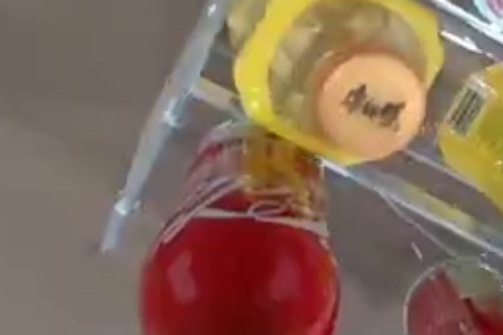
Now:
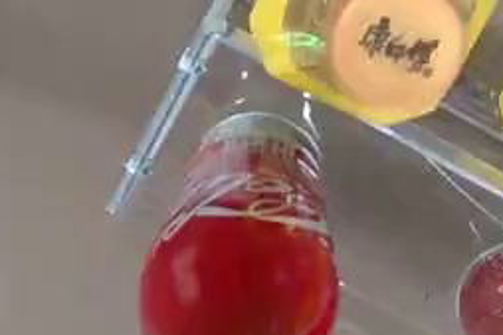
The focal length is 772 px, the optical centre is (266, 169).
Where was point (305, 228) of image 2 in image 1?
moved
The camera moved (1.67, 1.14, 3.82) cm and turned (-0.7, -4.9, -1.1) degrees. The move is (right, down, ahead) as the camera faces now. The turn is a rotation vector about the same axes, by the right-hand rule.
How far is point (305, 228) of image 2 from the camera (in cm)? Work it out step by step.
In image 1: it moved, so can't triangulate
Depth by eye ~ 19.0 cm
